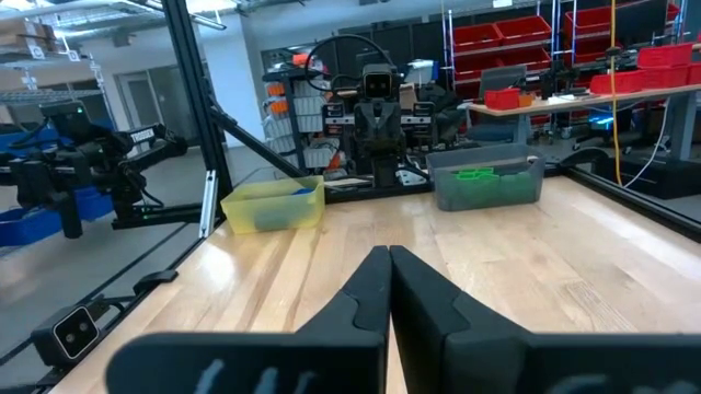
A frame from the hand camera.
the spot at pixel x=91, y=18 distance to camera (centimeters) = 384
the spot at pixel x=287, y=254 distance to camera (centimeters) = 56
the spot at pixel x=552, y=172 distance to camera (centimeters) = 72
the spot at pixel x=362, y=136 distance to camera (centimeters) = 56
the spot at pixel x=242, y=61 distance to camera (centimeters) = 442
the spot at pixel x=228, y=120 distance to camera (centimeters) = 71
